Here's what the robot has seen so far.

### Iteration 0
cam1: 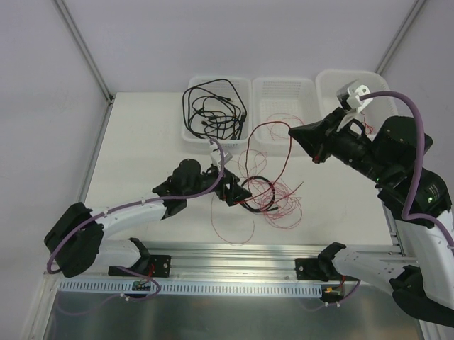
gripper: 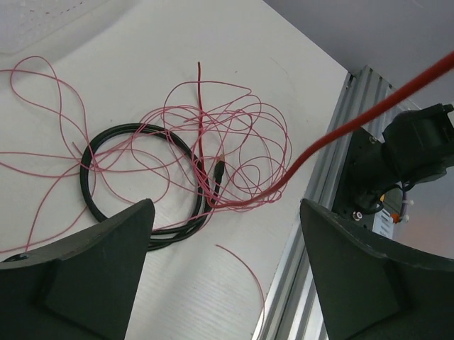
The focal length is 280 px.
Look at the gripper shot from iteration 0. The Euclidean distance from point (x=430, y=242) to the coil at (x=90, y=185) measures 53.4 cm.

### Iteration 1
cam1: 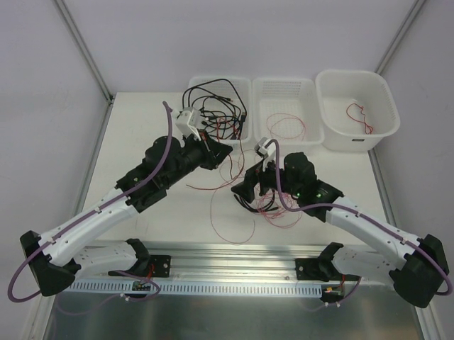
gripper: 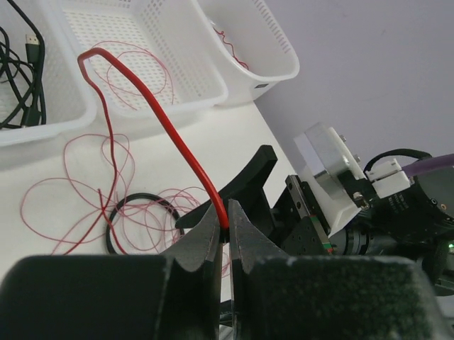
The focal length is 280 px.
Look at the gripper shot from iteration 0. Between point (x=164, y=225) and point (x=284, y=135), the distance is 23.0 cm.
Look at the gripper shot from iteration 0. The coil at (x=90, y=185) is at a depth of 27.7 cm.
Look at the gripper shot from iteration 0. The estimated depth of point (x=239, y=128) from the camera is 39.2 cm.
